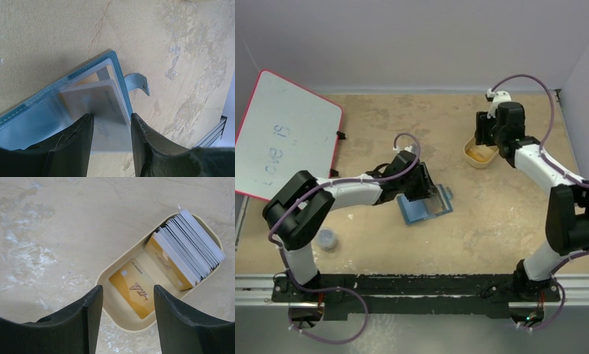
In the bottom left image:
What is the remaining forward travel for the fingers to reach the beige oval tray at (151, 265) in millimetres? 97 mm
In this picture, the beige oval tray at (151, 265) is left of the gripper or right? Right
